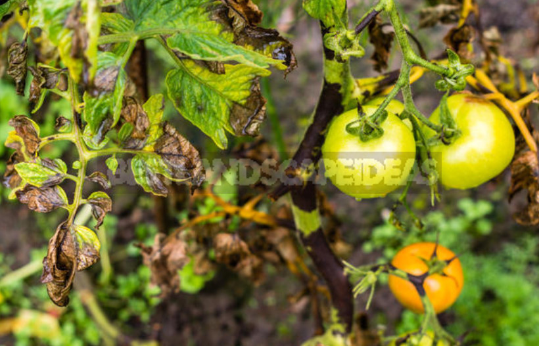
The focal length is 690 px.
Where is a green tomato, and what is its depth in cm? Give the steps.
Location: (473, 143)
Edge pixels: (462, 188), (484, 99)
Size in pixels = √((484 − 462)² + (188 − 99)²) = 92 px
Real size ≈ 5.9 cm
Depth = focal length × real size ÷ size in pixels = 690 × 5.9 ÷ 92 = 44.3 cm
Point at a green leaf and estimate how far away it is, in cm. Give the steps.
Location: (211, 95)
Edge pixels: (173, 100), (269, 73)
Size in pixels = √((269 − 173)² + (100 − 73)²) = 100 px
Real size ≈ 5.7 cm
Depth = focal length × real size ÷ size in pixels = 690 × 5.7 ÷ 100 = 39.3 cm
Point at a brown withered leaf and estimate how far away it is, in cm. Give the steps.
Location: (60, 265)
Edge pixels: (56, 304), (64, 222)
Size in pixels = √((64 − 56)² + (304 − 222)²) = 82 px
Real size ≈ 4.7 cm
Depth = focal length × real size ÷ size in pixels = 690 × 4.7 ÷ 82 = 39.5 cm
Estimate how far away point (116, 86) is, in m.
0.342
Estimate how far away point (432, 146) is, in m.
0.440
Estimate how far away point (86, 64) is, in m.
0.311
